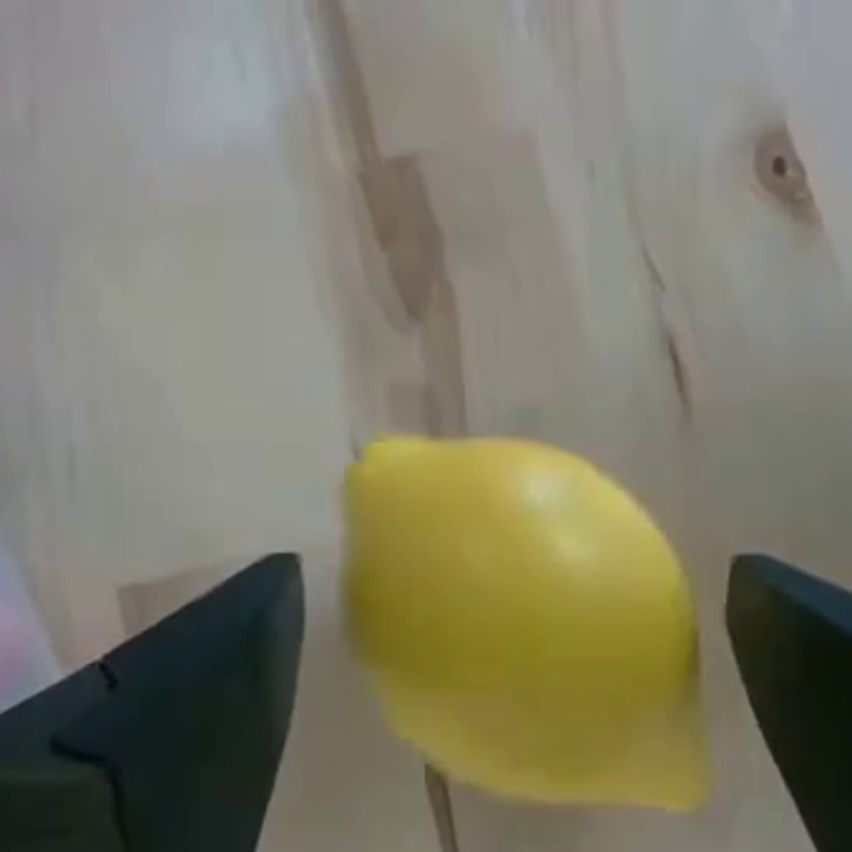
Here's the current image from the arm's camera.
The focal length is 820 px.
Prompt: Jaw opening for the yellow lemon (centimetres)? Leave out the unit.
Response: 4.3

Prompt: depth of the yellow lemon
Answer in centimetres. Leave out the unit.
Response: 9.0

